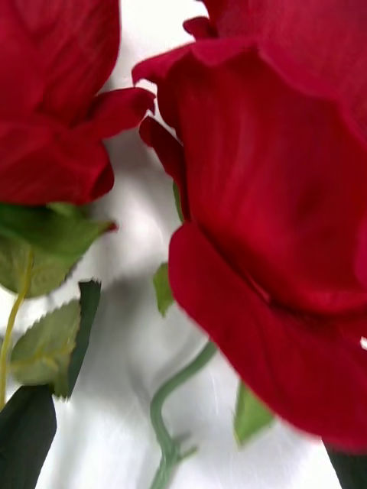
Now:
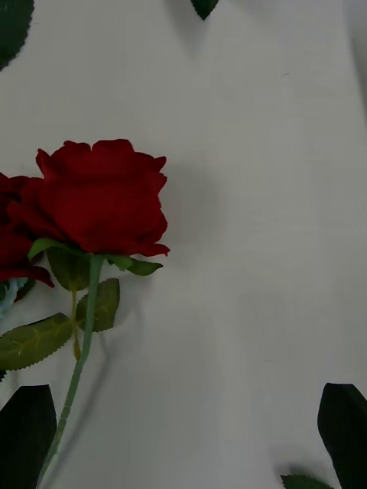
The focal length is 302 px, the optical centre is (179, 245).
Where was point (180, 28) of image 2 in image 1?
out of view
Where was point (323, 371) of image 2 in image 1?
out of view
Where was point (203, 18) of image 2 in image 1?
out of view
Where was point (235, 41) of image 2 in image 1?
out of view
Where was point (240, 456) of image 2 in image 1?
out of view
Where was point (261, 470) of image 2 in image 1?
out of view
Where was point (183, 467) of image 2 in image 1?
out of view
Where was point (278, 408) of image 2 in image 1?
out of view
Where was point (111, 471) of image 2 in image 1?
out of view
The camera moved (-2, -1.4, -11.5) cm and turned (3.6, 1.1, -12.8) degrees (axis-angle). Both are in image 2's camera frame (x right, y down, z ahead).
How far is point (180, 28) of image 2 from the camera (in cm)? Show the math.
In image 1: out of view, so can't triangulate
Estimated depth ≈ 20.5 cm
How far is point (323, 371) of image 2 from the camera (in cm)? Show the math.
In image 1: out of view, so can't triangulate
Estimated depth ≈ 22.0 cm
